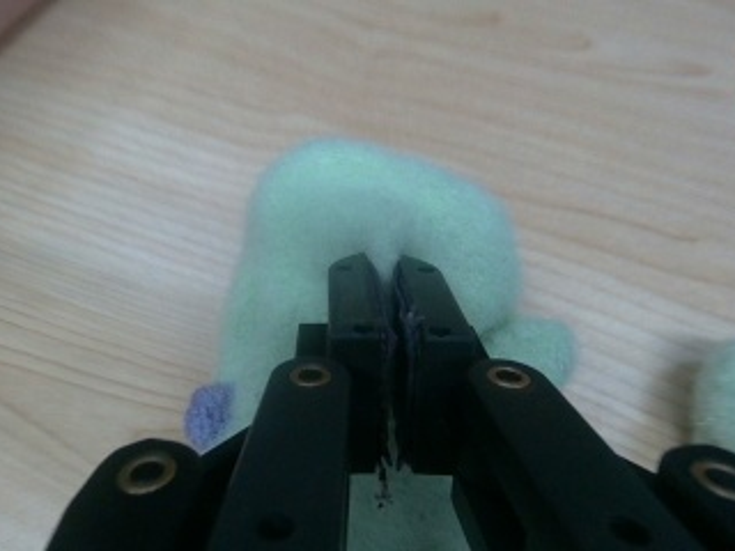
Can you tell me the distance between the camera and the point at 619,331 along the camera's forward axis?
0.165m

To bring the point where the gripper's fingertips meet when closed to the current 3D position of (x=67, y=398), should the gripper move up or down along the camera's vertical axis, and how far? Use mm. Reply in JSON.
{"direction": "down", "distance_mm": 29}

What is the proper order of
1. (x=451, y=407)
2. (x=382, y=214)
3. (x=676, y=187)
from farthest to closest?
(x=676, y=187) > (x=382, y=214) > (x=451, y=407)

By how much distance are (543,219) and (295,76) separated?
4.53 inches

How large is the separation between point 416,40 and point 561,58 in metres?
0.064

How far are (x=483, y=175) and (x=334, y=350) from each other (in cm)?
14.0

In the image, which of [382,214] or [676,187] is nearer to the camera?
[382,214]

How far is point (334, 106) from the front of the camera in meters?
0.201

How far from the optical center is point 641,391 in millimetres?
156

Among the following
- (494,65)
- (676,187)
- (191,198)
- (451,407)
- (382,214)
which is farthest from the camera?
(494,65)

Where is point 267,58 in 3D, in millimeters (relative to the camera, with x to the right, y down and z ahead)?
(-43, -94, 212)

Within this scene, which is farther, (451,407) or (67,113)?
(67,113)

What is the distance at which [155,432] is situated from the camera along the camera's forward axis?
0.450 feet

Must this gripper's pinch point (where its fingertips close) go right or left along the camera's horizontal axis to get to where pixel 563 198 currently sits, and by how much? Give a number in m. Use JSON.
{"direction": "right", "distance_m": 0.071}

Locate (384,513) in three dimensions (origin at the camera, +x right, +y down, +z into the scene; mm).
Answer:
(3, 40, 84)

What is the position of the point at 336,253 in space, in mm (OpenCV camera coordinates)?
(-6, -4, 96)

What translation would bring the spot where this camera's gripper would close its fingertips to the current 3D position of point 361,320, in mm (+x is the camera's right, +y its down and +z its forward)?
(-1, 0, -41)

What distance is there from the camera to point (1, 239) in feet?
0.526

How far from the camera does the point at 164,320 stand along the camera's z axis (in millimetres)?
152

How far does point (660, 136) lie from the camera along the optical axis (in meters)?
0.208

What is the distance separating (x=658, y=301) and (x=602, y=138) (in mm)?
71

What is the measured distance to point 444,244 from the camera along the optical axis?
3.89 inches

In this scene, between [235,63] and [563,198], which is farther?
[235,63]

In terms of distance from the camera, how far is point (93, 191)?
172 mm

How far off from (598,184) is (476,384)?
0.510ft

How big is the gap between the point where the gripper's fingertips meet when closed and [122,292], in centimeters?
9.0

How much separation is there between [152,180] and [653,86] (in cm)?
21.0
